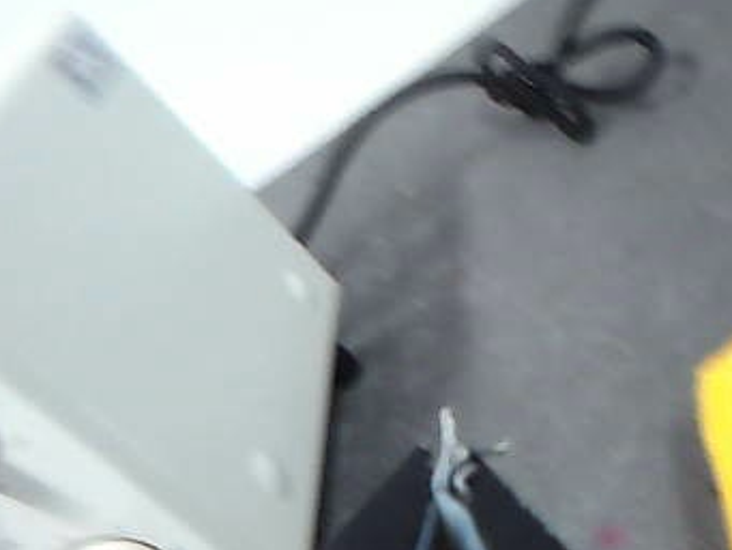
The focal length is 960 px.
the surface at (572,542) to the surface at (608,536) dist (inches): 0.5
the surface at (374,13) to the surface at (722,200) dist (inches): 16.8
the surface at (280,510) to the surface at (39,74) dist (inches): 7.2
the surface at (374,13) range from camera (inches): 29.5
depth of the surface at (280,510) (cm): 34.5
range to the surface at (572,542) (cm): 31.0
